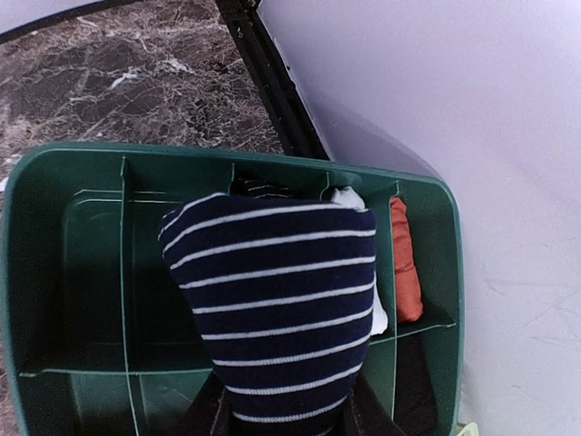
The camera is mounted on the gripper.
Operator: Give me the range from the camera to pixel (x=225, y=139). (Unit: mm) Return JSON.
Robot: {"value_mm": 252}
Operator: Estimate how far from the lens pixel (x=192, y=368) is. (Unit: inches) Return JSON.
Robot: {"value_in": 6.2}
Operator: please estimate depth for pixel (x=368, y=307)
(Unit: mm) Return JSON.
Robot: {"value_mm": 71}
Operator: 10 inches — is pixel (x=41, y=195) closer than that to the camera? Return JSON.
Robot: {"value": true}
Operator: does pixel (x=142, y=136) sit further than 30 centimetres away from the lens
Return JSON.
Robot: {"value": false}
